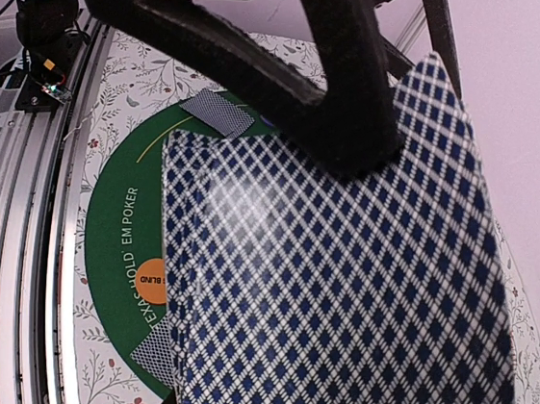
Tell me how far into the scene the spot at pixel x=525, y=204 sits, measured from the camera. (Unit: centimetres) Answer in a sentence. From the viewpoint of this photo, the spot at pixel x=525, y=204 is 48.3 cm away.
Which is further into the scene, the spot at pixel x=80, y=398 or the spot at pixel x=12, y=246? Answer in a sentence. Of the spot at pixel x=80, y=398 and the spot at pixel x=12, y=246, the one sitting further away is the spot at pixel x=12, y=246.
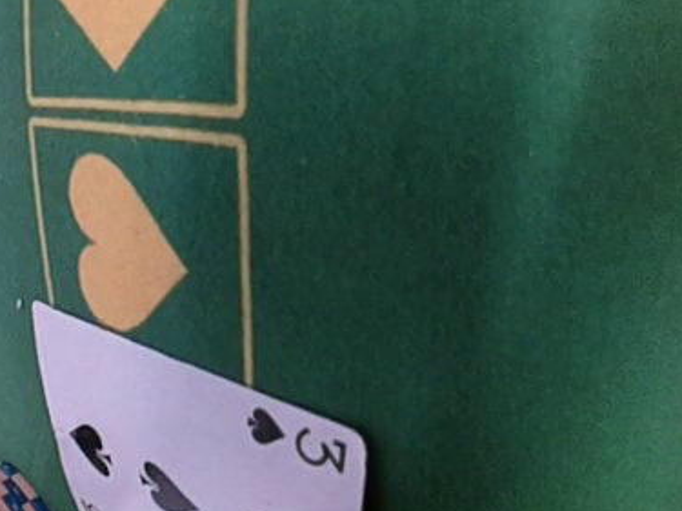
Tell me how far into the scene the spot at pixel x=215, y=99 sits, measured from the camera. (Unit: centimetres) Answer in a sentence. From the viewpoint of this photo, the spot at pixel x=215, y=99 is 7.9 cm away.
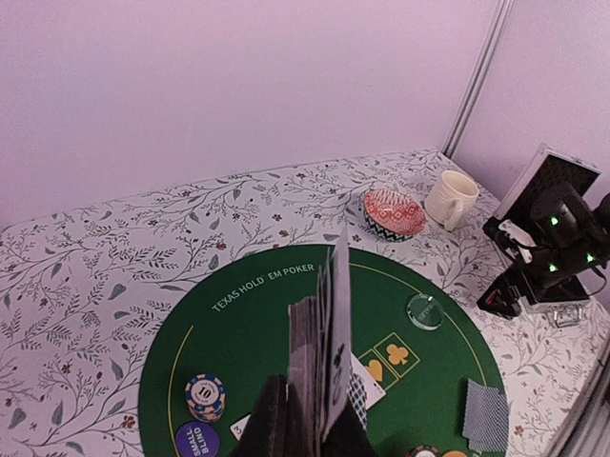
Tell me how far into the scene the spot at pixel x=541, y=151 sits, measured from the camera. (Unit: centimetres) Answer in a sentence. From the viewpoint of this photo, the spot at pixel x=541, y=151 is 47.9 cm away.
